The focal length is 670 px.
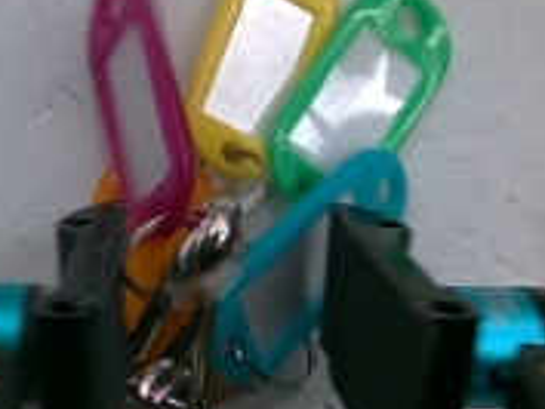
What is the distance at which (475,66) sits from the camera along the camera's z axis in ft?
0.442

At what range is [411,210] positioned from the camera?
0.126 meters

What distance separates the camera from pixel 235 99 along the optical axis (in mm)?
116

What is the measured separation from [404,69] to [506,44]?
2.3 centimetres

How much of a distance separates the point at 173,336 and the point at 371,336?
0.027 metres

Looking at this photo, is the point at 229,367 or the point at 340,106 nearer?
the point at 229,367

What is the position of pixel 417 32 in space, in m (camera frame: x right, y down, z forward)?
(0.026, -0.032, 0.130)

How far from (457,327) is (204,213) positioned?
0.034 meters

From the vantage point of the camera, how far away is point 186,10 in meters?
0.124

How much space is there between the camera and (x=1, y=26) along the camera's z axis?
116 mm

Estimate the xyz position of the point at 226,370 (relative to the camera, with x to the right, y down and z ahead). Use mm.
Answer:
(-7, 26, 102)

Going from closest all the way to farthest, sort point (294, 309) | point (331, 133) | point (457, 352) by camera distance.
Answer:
point (457, 352)
point (294, 309)
point (331, 133)

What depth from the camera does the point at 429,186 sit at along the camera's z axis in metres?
0.127

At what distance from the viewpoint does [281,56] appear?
0.121m

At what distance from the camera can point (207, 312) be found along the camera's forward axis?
0.288 feet

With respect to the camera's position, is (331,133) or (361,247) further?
(331,133)

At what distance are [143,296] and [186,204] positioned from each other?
1.4 centimetres
